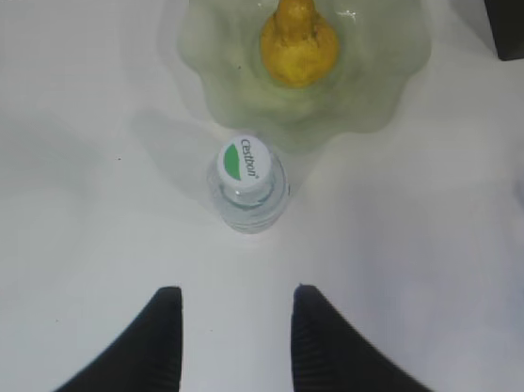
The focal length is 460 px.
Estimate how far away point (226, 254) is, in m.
0.430
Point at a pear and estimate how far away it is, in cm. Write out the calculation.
Location: (299, 49)
Endpoints: (275, 11), (318, 78)
Size in the image = sqrt((318 - 275)**2 + (78 - 11)**2) = 80 px
Real size ~ 6.9 cm
Depth = focal length * real size / size in the image = 460 * 6.9 / 80 = 39.7 cm
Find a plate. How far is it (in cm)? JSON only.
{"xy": [209, 72], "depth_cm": 42.9}
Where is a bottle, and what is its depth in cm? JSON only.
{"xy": [246, 180], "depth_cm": 26.1}
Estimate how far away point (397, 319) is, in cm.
41.1
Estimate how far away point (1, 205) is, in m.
0.451
